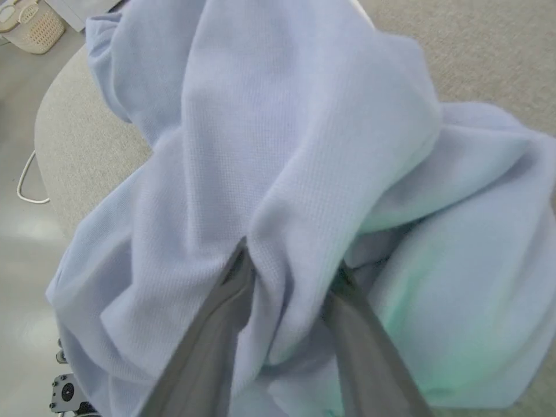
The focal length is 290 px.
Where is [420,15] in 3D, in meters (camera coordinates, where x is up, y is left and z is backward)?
(0.116, -0.085, -0.164)

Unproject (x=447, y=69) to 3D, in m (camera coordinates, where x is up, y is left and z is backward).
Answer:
(0.072, -0.088, -0.143)

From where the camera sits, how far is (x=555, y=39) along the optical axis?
0.438 ft

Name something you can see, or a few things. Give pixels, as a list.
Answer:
- basket (31, 26)
- garment (295, 144)

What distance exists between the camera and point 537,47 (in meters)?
0.134

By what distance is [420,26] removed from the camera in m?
0.160

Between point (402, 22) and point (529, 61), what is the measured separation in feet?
0.232

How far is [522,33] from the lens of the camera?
0.459 ft

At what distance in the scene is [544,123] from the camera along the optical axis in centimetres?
11.8

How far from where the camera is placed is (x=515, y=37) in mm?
140

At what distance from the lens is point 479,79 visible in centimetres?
13.5

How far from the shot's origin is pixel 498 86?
5.15 inches
